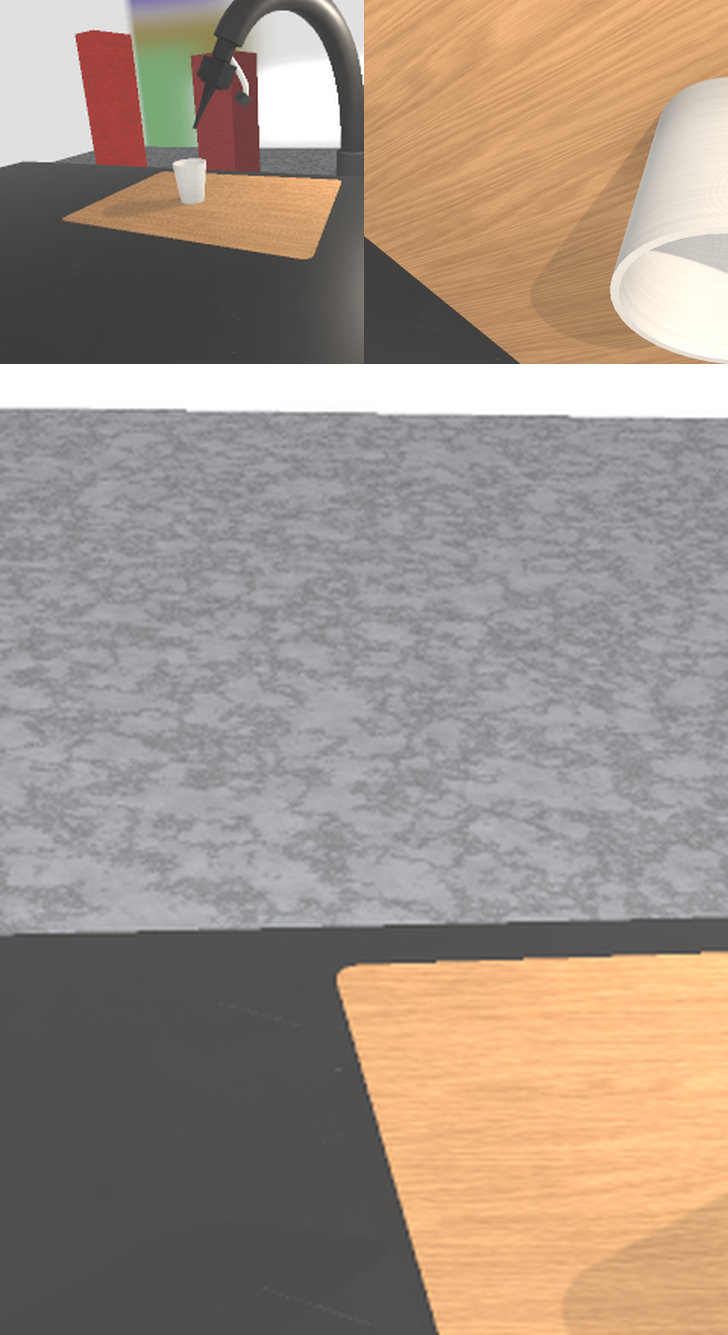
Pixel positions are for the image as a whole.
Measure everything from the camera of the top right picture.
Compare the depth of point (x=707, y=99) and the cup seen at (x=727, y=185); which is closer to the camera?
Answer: the cup seen at (x=727, y=185)
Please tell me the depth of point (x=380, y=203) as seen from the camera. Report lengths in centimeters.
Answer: 33.0 cm
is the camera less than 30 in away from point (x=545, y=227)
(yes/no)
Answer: yes
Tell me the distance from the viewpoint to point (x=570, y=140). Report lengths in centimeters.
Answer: 26.7 cm
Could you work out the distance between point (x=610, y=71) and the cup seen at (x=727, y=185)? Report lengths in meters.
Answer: 0.083 m
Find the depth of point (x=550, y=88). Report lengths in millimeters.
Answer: 248 mm
